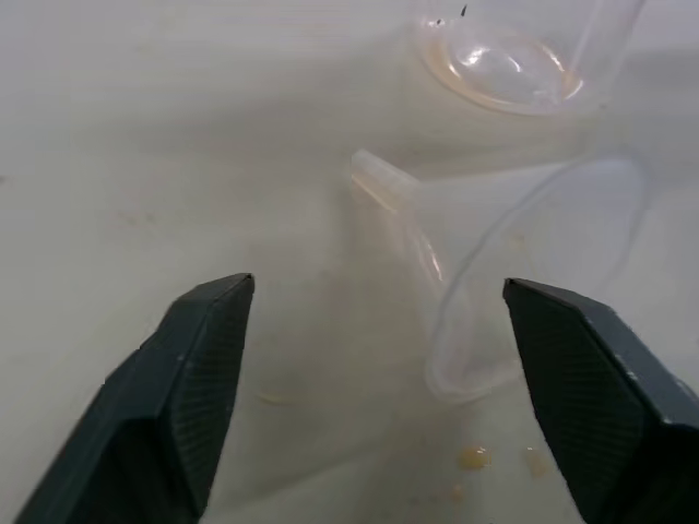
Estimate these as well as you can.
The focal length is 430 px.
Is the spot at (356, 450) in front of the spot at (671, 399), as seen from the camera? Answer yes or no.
No
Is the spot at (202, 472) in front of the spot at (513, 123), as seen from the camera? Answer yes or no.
Yes
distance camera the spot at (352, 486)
89mm
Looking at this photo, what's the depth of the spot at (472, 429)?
98mm
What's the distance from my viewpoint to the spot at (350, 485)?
89mm
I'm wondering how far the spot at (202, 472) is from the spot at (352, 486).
35mm
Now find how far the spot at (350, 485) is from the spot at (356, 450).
7mm
